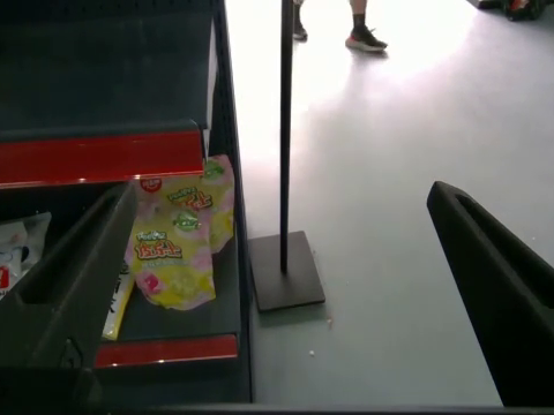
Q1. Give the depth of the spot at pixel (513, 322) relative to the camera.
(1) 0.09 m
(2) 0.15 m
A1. (1) 0.09 m

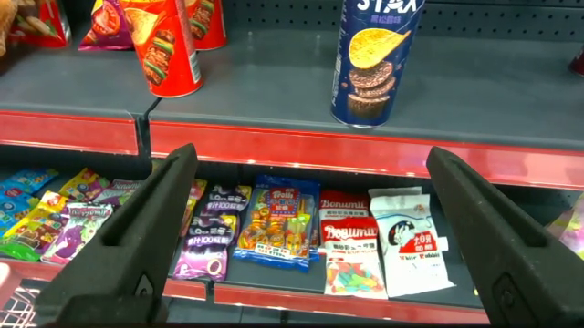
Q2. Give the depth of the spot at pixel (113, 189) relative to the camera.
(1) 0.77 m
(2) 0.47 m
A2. (1) 0.77 m

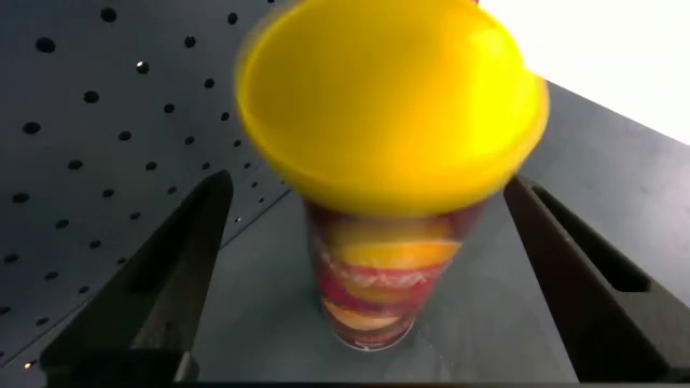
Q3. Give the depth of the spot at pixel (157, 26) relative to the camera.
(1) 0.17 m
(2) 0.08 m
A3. (1) 0.17 m

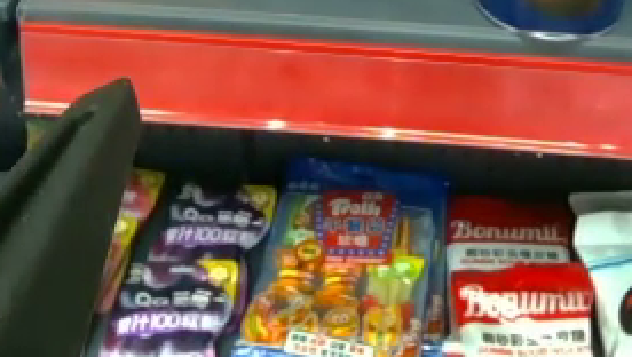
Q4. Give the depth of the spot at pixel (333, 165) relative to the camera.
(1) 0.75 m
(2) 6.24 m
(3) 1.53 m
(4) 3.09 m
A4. (1) 0.75 m

